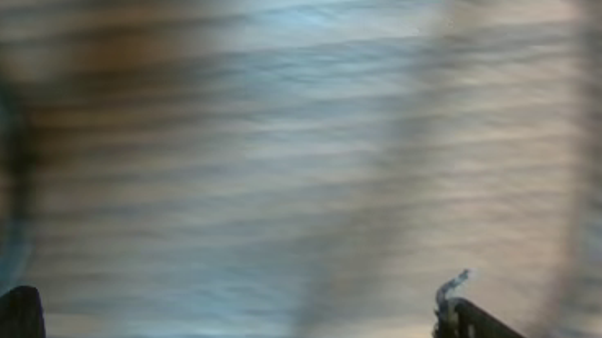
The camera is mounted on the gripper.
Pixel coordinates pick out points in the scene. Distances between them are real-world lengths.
Straight-line distance, point (x=31, y=183) to point (x=501, y=136): twelve centimetres.
A string stretched from point (x=154, y=75) to point (x=393, y=22) would measure six centimetres.
The image puts point (x=393, y=22) at a depth of thirteen centimetres.
Between point (x=31, y=183) and point (x=501, y=136), the one more in the foreground is point (x=31, y=183).
The z-distance from the camera to point (x=365, y=307) is fifteen centimetres.
Point (x=154, y=75) has a depth from the camera of twelve centimetres.
